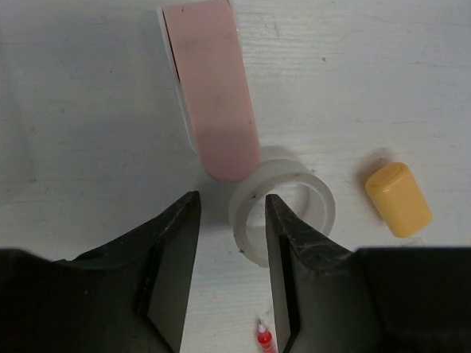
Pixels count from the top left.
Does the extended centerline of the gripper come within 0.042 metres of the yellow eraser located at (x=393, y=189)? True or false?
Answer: False
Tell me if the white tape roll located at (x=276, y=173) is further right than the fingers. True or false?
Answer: True
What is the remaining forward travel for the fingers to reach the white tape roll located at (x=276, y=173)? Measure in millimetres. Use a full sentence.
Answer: Along where the gripper points, the separation between its tips and the white tape roll located at (x=276, y=173) is 5 millimetres.
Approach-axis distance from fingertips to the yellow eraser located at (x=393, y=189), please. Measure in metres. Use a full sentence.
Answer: The forward distance from the fingertips along the gripper's axis to the yellow eraser located at (x=393, y=189) is 0.007 metres.
